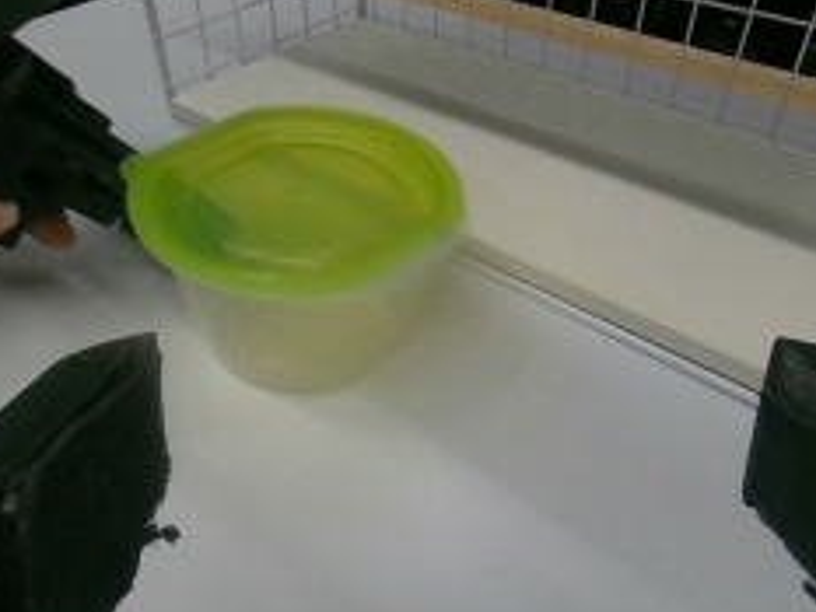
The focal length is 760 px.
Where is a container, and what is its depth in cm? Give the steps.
Location: (295, 211)
Endpoints: (186, 306), (428, 145)
Span in pixels = √((428 - 186)² + (306 - 145)²) = 291 px
True span ≈ 10.6 cm
Distance from the camera = focal length × true span / span in pixels = 760 × 10.6 / 291 = 27.7 cm
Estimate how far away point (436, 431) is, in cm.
25.1
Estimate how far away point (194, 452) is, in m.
0.25
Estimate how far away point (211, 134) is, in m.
0.29
